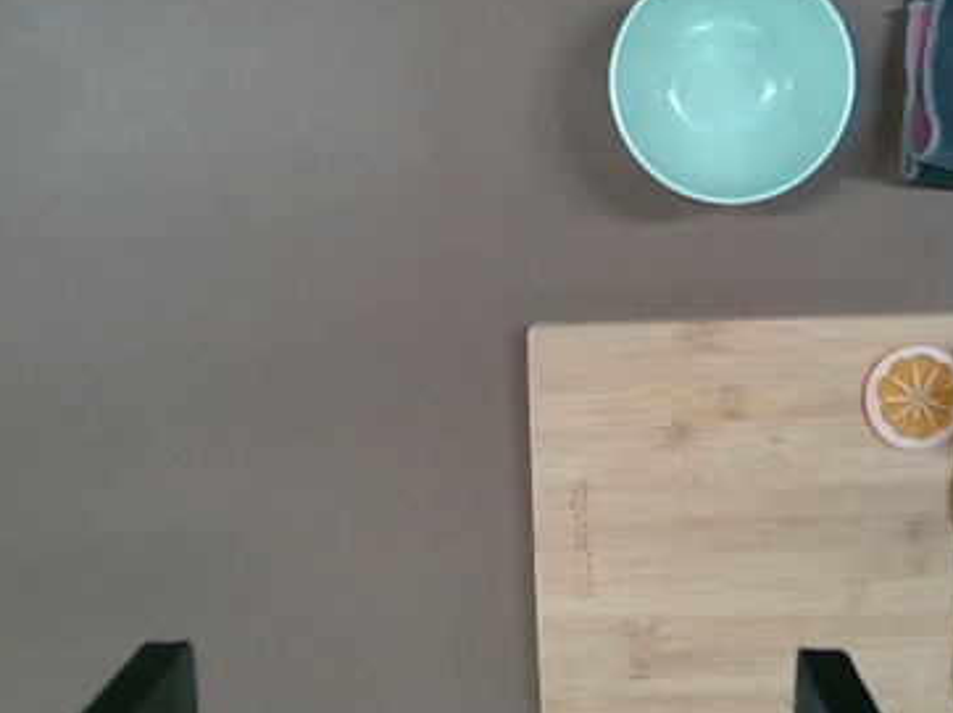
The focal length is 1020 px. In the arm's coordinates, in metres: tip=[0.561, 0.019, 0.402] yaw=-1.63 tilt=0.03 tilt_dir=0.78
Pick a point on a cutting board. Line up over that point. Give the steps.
Cutting board: pixel (727, 516)
Going straight down, the gripper lands at: (561, 344)
Gap right in the picture ≈ 0.091 m
Gap up in the picture ≈ -0.098 m
Picture right, in the arm's axes = (cos(yaw), sin(yaw)) = (cos(-1.63), sin(-1.63)) = (-0.059, -0.998)
Picture up, in the arm's axes = (-sin(yaw), cos(yaw)) = (0.998, -0.059)
Move = gap right × picture right + gap up × picture up = 0.091 × (-0.059, -0.998) + (-0.098) × (0.998, -0.059) = (-0.103, -0.085) m
Goal = tip + move = (0.561, 0.019) + (-0.103, -0.085) = (0.458, -0.066) m
Length of the move = √((-0.103)² + (-0.085)²) = 0.134 m
Lined up already (within 0.02 m)? 0.134 ≥ 0.02, so no
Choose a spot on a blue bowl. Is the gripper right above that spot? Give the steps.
Blue bowl: pixel (733, 51)
Going straight down, the gripper lands at: (561, 344)
Gap right in the picture ≈ 0.092 m
Gap up in the picture ≈ 0.156 m
Picture right, in the arm's axes = (cos(yaw), sin(yaw)) = (cos(-1.63), sin(-1.63)) = (-0.059, -0.998)
Picture up, in the arm's axes = (-sin(yaw), cos(yaw)) = (0.998, -0.059)
Move = gap right × picture right + gap up × picture up = 0.092 × (-0.059, -0.998) + 0.156 × (0.998, -0.059) = (0.150, -0.101) m
Goal = tip + move = (0.561, 0.019) + (0.150, -0.101) = (0.711, -0.082) m
Length of the move = √(0.150² + (-0.101)²) = 0.181 m
Lined up (within 0.02 m)? 0.181 ≥ 0.02, so no
